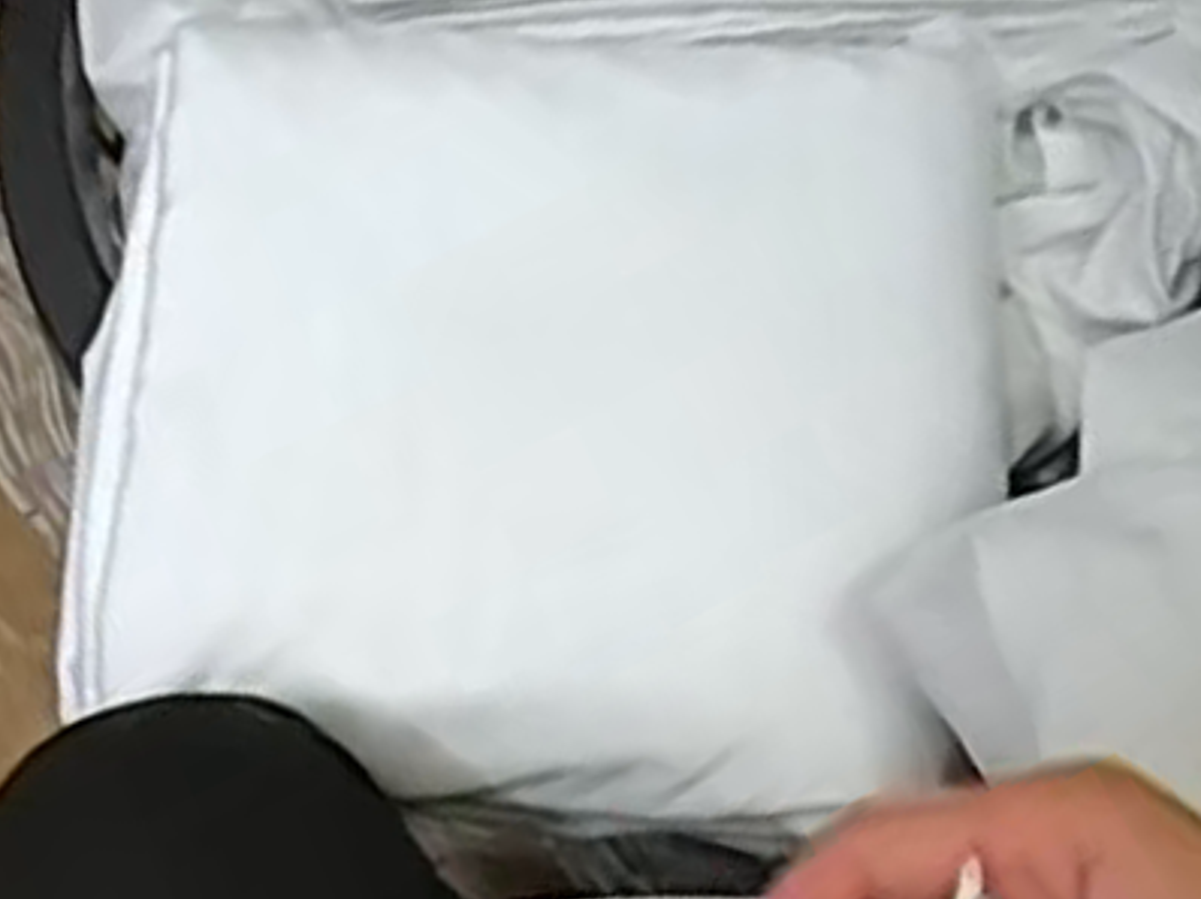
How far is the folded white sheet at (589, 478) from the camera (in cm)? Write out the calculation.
Opposite edges: (77, 431), (1007, 425)
True span ≈ 27.6 cm
Span in pixels = √((1007 - 77)² + (431 - 425)²) = 930 px
Focal length ≈ 2020 px
Depth = focal length · true span / span in pixels = 2020 · 27.6 / 930 = 59.9 cm
